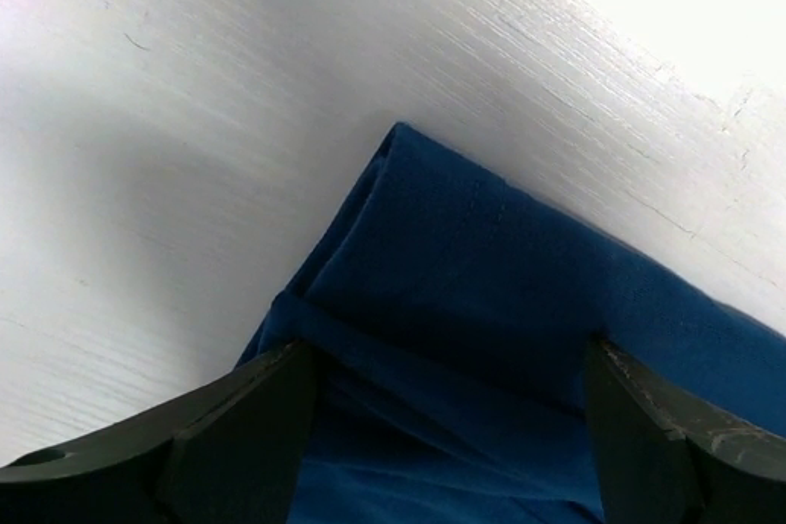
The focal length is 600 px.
From the fingertips, the distance to the blue cloth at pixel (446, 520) comes to 2.3 in.
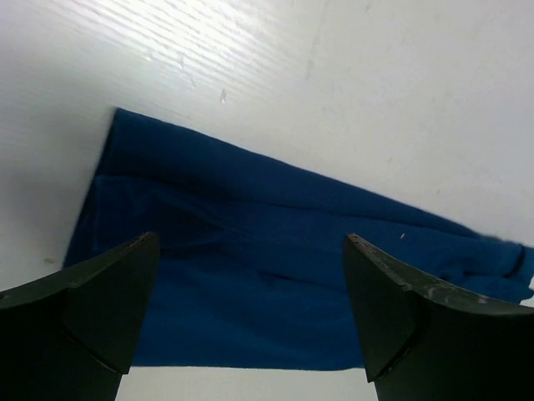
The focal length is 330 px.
From the fingertips, the distance to the blue cloth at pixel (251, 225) comes to 4.3 in.
